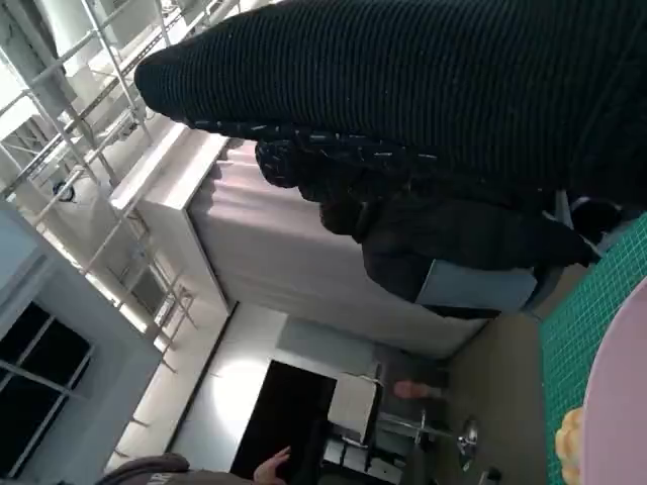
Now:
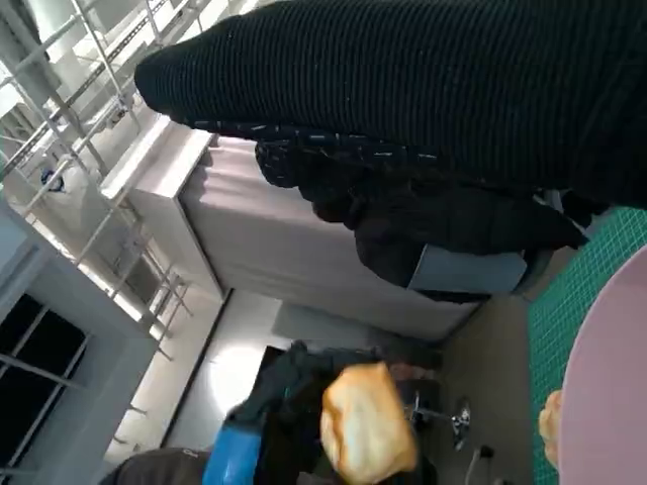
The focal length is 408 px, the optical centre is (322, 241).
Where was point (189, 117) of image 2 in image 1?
on the gripper
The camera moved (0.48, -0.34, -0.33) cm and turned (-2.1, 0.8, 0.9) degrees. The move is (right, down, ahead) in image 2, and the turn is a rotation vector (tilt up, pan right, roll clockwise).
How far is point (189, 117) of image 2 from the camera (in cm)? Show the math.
In image 1: it moves with the camera, so can't triangulate
Depth: about 7.3 cm
